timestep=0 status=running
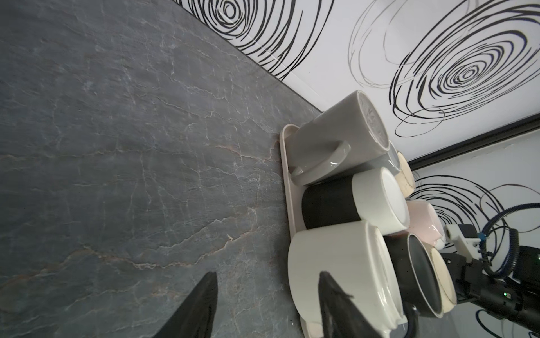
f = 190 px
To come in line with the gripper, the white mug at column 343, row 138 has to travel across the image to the left.
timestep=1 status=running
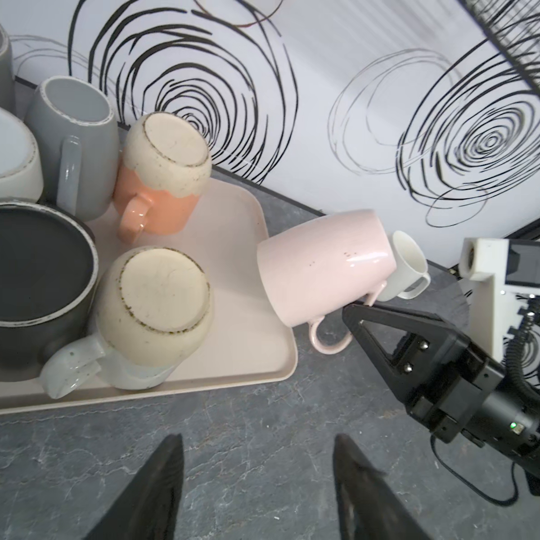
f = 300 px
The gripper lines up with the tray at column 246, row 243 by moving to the left.
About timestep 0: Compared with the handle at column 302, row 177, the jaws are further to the left in the image.
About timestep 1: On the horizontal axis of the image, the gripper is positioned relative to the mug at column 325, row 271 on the left.
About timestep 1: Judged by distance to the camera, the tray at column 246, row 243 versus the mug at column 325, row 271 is farther.
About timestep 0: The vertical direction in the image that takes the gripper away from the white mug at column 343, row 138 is down.
